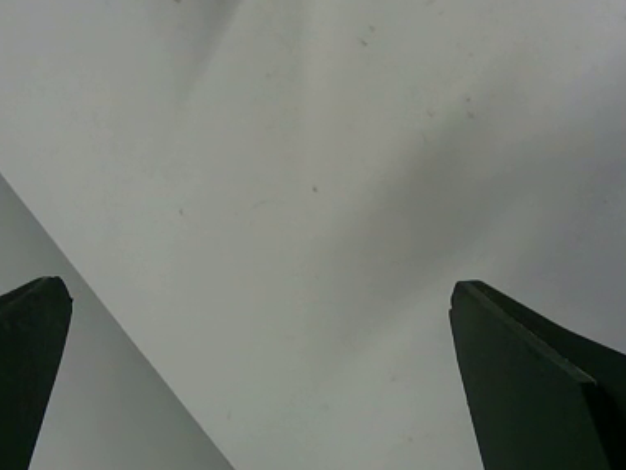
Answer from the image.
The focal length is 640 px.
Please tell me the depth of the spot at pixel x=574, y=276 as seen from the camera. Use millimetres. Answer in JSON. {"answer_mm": 272}
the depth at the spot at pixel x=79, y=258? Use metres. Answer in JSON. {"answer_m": 0.551}
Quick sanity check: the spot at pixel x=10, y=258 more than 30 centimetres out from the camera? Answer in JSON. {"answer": true}
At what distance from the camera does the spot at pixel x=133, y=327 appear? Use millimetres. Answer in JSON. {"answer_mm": 542}
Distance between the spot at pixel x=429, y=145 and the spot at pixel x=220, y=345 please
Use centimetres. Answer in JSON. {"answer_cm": 24.6}
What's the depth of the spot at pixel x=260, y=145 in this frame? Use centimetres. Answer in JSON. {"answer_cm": 35.5}
